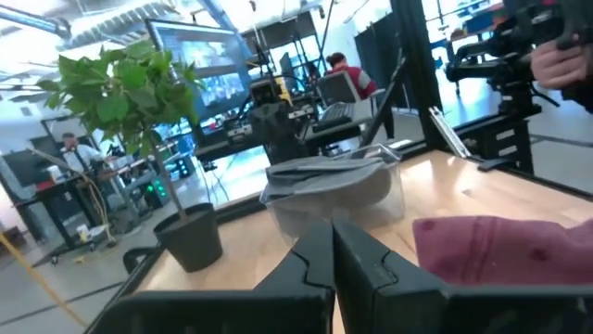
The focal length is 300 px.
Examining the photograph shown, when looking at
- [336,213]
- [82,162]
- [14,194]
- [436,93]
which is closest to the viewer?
[336,213]

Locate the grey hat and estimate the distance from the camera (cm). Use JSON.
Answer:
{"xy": [325, 176], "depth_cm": 48.4}

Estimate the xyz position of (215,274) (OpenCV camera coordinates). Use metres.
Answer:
(-0.152, 0.189, 0.544)

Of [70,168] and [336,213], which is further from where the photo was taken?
[70,168]

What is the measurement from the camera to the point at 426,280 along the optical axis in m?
0.06

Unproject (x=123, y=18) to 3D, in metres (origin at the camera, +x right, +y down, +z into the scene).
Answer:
(-2.521, -2.186, 4.269)

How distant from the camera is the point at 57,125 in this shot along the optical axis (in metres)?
4.19

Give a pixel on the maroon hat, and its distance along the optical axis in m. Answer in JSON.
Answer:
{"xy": [500, 246], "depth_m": 0.191}

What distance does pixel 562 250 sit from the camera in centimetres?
17.9

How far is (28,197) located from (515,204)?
4.85 meters

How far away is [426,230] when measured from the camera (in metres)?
0.21

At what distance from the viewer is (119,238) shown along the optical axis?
3932 millimetres

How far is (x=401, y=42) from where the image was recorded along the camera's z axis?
2.344 ft

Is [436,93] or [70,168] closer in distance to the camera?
[436,93]

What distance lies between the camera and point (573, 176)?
79.57 inches

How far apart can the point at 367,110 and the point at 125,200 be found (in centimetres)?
442.7

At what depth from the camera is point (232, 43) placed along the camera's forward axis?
1.75m

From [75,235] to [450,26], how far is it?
6076 millimetres

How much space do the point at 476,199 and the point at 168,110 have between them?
1.786 feet
